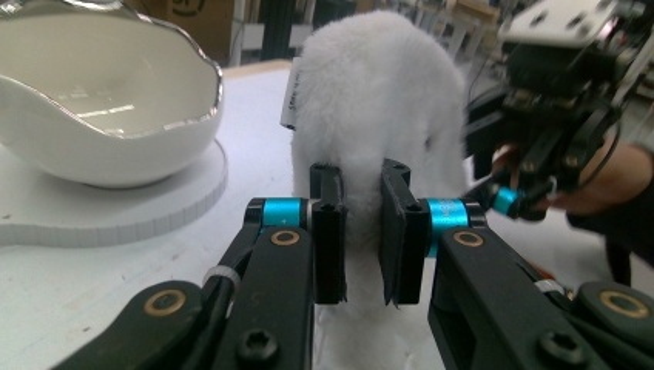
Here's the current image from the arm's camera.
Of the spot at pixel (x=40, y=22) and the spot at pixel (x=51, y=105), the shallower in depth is the spot at pixel (x=51, y=105).
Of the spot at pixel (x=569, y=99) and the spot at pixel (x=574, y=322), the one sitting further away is the spot at pixel (x=569, y=99).
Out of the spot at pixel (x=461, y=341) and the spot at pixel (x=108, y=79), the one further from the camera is the spot at pixel (x=108, y=79).
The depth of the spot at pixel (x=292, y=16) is 1.30m.
